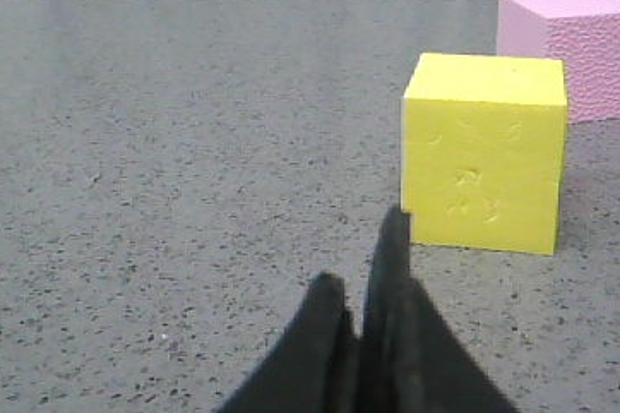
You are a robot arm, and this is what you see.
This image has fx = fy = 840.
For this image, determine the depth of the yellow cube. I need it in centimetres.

31.1 cm

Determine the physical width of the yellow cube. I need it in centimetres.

6.0 cm

